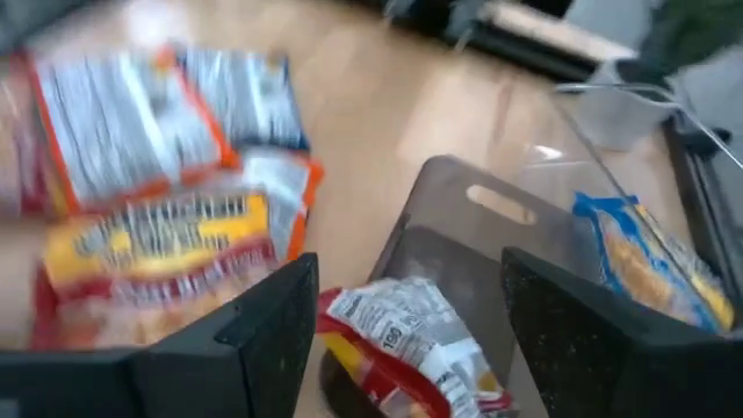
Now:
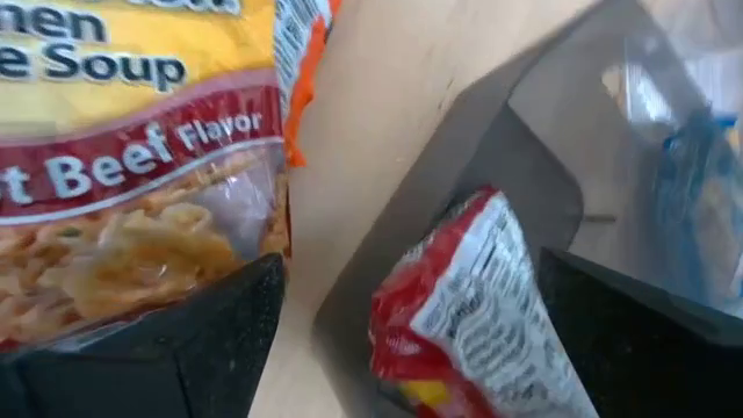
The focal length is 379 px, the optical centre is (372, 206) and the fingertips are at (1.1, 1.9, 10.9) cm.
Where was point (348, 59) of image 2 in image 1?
[323, 230]
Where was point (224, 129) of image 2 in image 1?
[249, 260]
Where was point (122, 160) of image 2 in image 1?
[208, 276]
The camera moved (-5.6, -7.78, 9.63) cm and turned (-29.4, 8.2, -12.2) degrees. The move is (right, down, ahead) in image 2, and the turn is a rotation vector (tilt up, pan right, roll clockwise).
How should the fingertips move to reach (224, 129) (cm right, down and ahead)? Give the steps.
In image 1: (249, 260)
Lens distortion: small
Corrected for the turn = (249, 260) rotated by (29.4, -8.2, 12.2) degrees = (184, 17)
Shift in y = 17 - 129 = -112 px
Pixels from centre = 17 - 206 = -189 px
Depth = (focal length * move down - pixels from centre * move ahead) / shift = (379 * (-7.78) - (-189) * 9.63) / (-112) = (-2948.62 - (-1820.07)) / (-112) = -1128.55 / (-112) = 10.1 cm
Right of the camera = (x - centre x) * depth / focal length = (224 - 372) * 10.1 / 379 = -3.9 cm
Down from the camera = (y - centre y) * depth / focal length = (129 - 206) * 10.1 / 379 = -2.1 cm
From the fingertips = (right, down, depth) - fingertips = (-3.9, -2.1, 10.1) - (1.1, 1.9, 10.9) = (-5.0, -4.0, -0.8) cm
Would closing now pinch that exact spot? no
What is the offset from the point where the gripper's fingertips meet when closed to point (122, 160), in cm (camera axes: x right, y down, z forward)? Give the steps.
In image 1: (208, 276)
Lens distortion: small
Corrected for the turn = (208, 276) rotated by (29.4, -8.2, 12.2) degrees = (134, 25)
Shift in y = 25 - 160 = -135 px
Pixels from centre = 25 - 206 = -181 px
Depth = (focal length * move down - pixels from centre * move ahead) / shift = (379 * (-7.78) - (-181) * 9.63) / (-135) = (-2948.62 - (-1743.03)) / (-135) = -1205.59 / (-135) = 8.9 cm
Right of the camera = (x - centre x) * depth / focal length = (122 - 372) * 8.9 / 379 = -5.9 cm
Down from the camera = (y - centre y) * depth / focal length = (160 - 206) * 8.9 / 379 = -1.1 cm
From the fingertips = (right, down, depth) - fingertips = (-5.9, -1.1, 8.9) - (1.1, 1.9, 10.9) = (-7.0, -3.0, -2.0) cm
Would closing now pinch that exact spot? no
